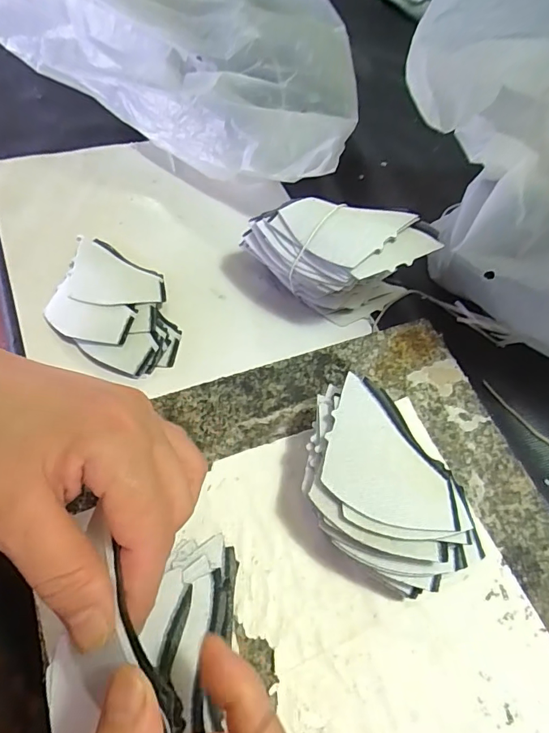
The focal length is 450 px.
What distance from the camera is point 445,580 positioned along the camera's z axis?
25.9 cm

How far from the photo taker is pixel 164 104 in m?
0.41

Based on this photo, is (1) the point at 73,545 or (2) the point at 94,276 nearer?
(1) the point at 73,545

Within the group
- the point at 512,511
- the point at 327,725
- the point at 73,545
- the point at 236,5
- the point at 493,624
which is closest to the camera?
the point at 73,545

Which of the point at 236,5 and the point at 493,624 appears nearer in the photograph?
the point at 493,624

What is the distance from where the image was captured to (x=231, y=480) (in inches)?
10.92

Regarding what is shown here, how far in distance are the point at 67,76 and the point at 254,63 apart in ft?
0.69

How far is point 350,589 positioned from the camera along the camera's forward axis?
0.25m

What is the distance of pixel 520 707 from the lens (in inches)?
9.21

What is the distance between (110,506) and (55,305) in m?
0.24

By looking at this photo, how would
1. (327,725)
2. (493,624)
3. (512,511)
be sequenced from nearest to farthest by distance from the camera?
(327,725)
(493,624)
(512,511)

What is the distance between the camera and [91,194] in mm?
426

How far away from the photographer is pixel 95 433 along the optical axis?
164mm

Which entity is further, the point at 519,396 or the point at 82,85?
the point at 82,85

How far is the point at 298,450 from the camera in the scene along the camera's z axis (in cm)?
29.0

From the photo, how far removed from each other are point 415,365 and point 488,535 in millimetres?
119

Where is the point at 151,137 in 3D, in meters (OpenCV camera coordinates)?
(-0.117, -0.217, 0.430)

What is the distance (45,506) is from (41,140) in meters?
0.43

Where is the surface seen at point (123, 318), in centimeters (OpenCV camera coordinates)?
(-11.4, -3.7, 34.2)

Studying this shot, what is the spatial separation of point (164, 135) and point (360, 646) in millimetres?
428

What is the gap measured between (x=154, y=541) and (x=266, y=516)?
0.11 meters

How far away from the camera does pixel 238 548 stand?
0.26 meters

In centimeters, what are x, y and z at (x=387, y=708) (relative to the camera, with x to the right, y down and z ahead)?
(5.7, 17.3, 22.9)
